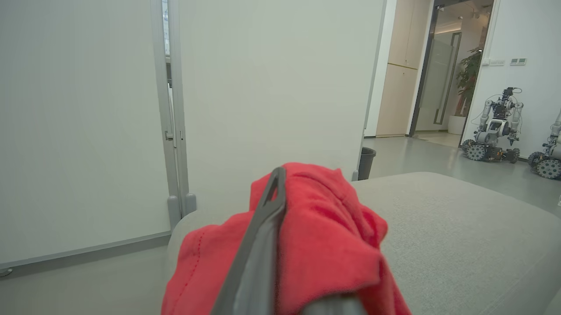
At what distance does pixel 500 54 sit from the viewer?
2.681m

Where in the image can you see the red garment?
(320,244)

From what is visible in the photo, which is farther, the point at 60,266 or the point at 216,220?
the point at 60,266

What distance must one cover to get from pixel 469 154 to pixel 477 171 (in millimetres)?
434

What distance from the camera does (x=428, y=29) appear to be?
11.398 feet

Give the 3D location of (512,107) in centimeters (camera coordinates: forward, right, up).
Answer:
(248.9, 284.3, 60.5)

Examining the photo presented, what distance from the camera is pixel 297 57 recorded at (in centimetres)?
95.6

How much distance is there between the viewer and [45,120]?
63.0cm

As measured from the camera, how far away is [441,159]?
2656 millimetres

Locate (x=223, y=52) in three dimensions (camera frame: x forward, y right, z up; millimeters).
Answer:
(816, -217, 399)

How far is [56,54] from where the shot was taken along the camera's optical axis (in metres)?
0.602

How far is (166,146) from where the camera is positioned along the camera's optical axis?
2.677ft

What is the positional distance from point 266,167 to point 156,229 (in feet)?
1.755

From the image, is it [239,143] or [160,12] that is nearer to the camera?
[160,12]

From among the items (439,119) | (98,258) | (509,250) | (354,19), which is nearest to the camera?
(509,250)

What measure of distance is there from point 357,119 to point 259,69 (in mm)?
634

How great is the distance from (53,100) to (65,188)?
0.963 ft

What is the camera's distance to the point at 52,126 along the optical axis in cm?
64.3
